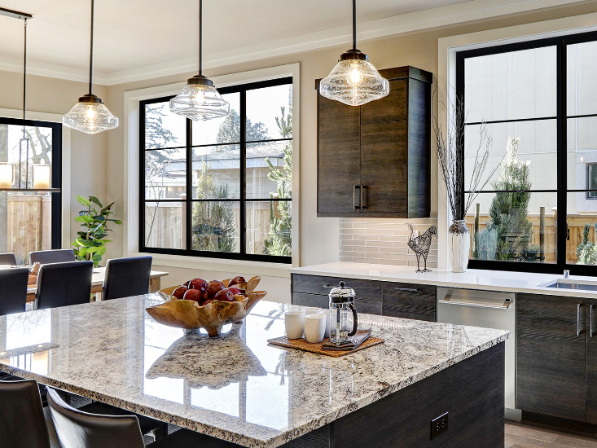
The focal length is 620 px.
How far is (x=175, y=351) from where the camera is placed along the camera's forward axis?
6.59 feet

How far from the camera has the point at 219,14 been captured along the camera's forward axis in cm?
465

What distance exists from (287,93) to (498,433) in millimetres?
3830

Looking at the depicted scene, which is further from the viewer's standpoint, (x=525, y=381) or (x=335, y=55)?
(x=335, y=55)

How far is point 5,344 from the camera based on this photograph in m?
2.07

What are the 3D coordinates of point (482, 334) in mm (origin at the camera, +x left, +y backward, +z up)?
(-672, -2316, -405)

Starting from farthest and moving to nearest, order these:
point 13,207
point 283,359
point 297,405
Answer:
point 13,207
point 283,359
point 297,405

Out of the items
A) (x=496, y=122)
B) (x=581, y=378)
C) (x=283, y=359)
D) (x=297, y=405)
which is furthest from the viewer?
(x=496, y=122)

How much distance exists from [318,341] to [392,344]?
261 millimetres

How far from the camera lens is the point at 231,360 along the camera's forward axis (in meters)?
1.90

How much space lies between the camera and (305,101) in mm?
5297

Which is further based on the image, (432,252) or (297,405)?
(432,252)

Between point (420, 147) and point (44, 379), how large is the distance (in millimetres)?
3403

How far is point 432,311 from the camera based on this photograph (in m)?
4.01

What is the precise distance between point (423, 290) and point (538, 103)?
1552 mm

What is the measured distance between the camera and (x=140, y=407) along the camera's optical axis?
1444mm

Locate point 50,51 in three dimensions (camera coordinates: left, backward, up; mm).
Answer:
(2346, -5799, 1630)

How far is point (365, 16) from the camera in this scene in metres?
4.79

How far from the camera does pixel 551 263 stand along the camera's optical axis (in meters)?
4.31

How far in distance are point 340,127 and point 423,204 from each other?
841 mm

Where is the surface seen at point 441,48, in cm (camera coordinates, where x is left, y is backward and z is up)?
(-103, -457, 127)

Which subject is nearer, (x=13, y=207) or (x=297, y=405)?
(x=297, y=405)

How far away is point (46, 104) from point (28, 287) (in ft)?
9.22
